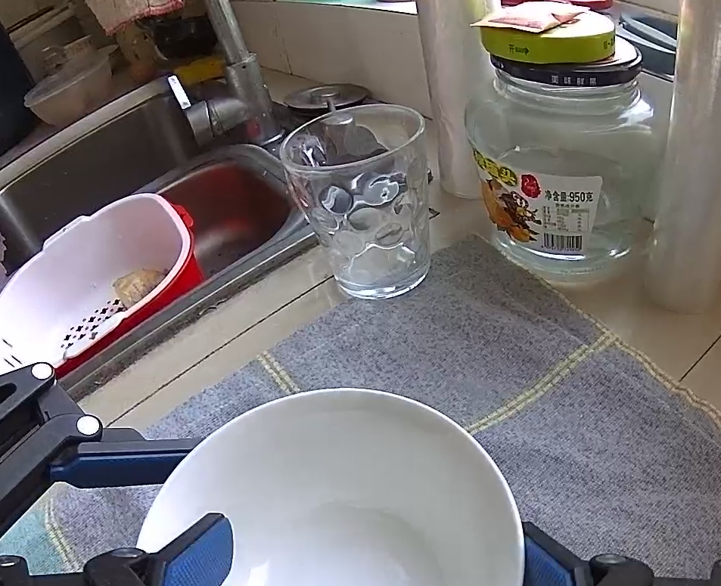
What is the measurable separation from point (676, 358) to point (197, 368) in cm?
27.6

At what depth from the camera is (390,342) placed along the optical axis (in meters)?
0.310

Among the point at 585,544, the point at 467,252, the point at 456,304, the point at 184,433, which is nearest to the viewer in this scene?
the point at 585,544

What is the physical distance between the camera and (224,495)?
146 mm

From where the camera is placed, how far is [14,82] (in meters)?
0.808

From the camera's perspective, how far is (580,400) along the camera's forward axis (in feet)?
0.852

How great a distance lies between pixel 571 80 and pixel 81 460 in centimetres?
26.3

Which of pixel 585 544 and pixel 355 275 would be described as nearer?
pixel 585 544

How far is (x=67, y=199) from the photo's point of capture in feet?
2.625

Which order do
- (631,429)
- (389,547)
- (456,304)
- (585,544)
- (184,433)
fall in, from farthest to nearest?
(456,304) → (184,433) → (631,429) → (585,544) → (389,547)

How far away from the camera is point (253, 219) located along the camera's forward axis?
0.521m

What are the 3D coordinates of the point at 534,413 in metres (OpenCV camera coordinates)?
(0.085, 0.057, 0.261)

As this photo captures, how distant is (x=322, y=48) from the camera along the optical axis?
607 millimetres

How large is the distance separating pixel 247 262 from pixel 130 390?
0.117m

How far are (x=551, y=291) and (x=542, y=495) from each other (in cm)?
13.1

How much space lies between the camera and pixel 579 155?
26.7 centimetres

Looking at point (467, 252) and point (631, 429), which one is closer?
point (631, 429)

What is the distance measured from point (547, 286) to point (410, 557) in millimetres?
221

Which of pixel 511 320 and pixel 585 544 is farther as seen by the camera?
pixel 511 320

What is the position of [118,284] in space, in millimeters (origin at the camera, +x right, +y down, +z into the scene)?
(-227, -14, 499)

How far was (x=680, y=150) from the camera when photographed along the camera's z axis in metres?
0.245

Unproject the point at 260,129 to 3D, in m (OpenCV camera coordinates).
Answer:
(-0.099, -0.168, 0.550)

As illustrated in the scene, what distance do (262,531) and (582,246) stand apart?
0.783 feet
